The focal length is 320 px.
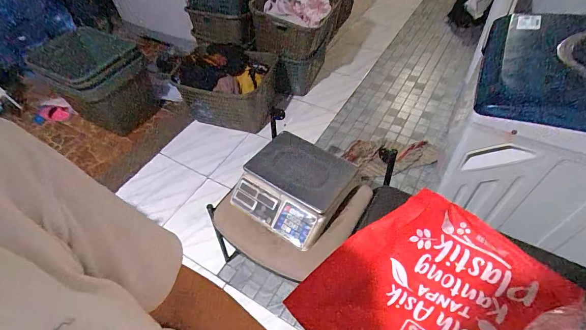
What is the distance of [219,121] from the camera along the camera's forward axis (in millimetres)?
2068

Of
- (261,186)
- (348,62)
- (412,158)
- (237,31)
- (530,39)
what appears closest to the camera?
(530,39)

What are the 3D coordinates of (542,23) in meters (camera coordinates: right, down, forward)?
(0.579, -0.328, 0.733)

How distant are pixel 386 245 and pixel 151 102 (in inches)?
81.02

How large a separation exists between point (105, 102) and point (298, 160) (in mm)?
1756

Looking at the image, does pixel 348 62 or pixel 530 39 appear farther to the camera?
pixel 348 62

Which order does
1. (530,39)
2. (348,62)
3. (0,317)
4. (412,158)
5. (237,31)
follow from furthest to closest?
(348,62) > (237,31) > (412,158) > (530,39) > (0,317)

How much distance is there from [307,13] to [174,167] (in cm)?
123.5

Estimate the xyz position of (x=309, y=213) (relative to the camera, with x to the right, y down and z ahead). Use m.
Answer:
(0.049, 0.145, 0.943)

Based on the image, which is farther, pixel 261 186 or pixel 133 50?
pixel 133 50

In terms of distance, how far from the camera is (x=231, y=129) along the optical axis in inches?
81.61

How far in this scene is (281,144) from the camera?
1.14 metres

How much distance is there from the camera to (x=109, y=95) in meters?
2.17

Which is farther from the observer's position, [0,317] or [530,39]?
[530,39]

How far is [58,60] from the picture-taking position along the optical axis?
2.24m

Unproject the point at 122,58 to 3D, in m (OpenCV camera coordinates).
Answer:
(-1.162, -0.722, 2.148)

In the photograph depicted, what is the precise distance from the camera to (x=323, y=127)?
2.07 meters

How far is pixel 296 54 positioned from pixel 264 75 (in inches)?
9.37

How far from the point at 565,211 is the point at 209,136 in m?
1.77

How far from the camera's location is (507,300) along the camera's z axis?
1.723 ft

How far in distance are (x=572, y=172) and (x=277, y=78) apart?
1.70m

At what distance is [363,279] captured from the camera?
0.57 meters

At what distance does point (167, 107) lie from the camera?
86.33 inches
